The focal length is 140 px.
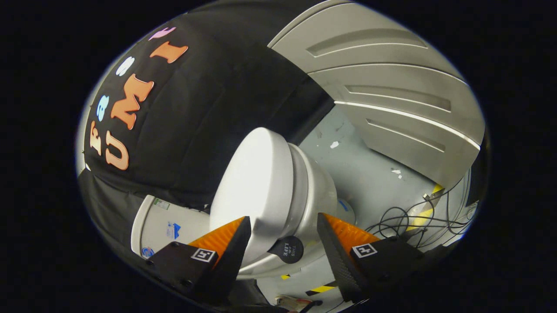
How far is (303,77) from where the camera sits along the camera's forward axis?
803 mm

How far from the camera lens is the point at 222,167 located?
1.012 meters

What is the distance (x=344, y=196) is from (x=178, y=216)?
0.696 meters

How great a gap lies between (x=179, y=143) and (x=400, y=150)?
1.144 m

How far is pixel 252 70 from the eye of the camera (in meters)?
0.684

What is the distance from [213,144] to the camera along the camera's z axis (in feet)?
2.901

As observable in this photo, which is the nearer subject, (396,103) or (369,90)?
(396,103)

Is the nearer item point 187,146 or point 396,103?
point 396,103

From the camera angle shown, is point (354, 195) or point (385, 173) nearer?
point (385, 173)

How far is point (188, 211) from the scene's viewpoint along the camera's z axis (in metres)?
0.477

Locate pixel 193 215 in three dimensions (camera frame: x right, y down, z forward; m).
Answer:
(-0.375, 0.257, 0.472)

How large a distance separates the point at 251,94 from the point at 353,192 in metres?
0.831

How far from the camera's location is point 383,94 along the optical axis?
0.178 metres

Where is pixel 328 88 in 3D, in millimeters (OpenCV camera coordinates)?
(115, -215, 305)

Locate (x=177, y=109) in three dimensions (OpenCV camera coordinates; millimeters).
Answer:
(-659, -378, 654)

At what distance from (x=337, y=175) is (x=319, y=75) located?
49.3 cm

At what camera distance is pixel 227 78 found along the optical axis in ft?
2.177

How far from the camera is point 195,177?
982mm

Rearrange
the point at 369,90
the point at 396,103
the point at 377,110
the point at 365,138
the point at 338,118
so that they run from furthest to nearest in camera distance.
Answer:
the point at 338,118
the point at 365,138
the point at 377,110
the point at 369,90
the point at 396,103

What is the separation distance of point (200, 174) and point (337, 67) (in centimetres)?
113.5

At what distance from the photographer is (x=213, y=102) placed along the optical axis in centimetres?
72.5

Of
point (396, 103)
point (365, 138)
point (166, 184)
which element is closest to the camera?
point (396, 103)

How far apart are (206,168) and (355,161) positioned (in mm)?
978
